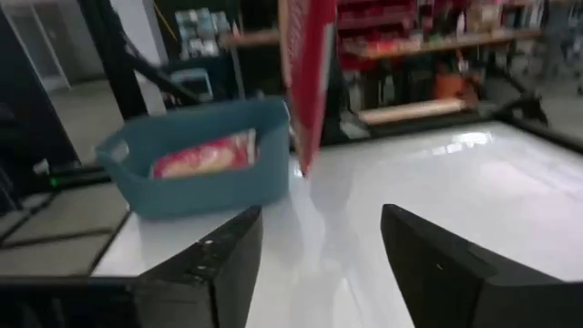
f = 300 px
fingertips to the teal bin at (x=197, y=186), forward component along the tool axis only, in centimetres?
26.4 centimetres
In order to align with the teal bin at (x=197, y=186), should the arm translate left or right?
left
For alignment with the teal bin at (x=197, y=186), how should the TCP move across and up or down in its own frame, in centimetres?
left by 13.9 centimetres, then down by 10.9 centimetres
